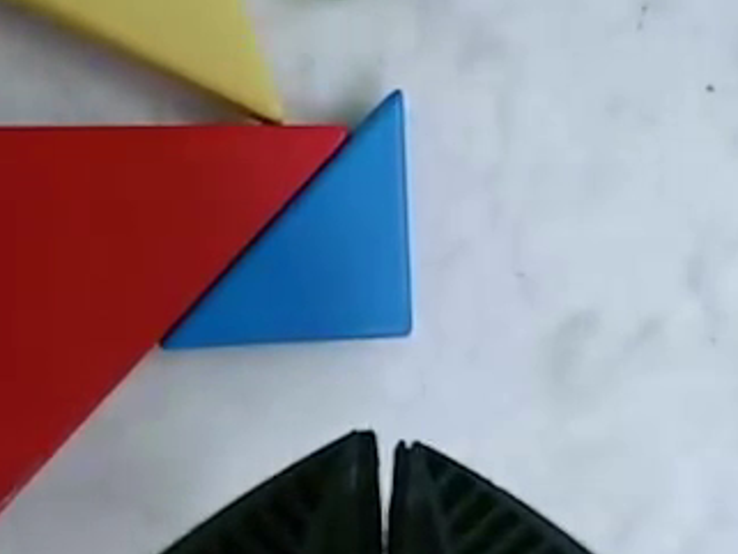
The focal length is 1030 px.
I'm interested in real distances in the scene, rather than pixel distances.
The spot at pixel (369,412) lies at a distance from the spot at pixel (279,3) of about 7 centimetres.
The distance separating the spot at pixel (265,141) and the spot at pixel (316,476) is roughly 6 centimetres.
Looking through the camera, the spot at pixel (279,3) is about 18 centimetres away.
The scene depth at the spot at pixel (369,412) is 18 centimetres.
The distance from the camera to the spot at pixel (265,394) is 18 centimetres.
Looking through the camera, the spot at pixel (316,476) is about 13 centimetres away.
Along the camera's viewing axis, the spot at pixel (143,283) is 16 centimetres out.
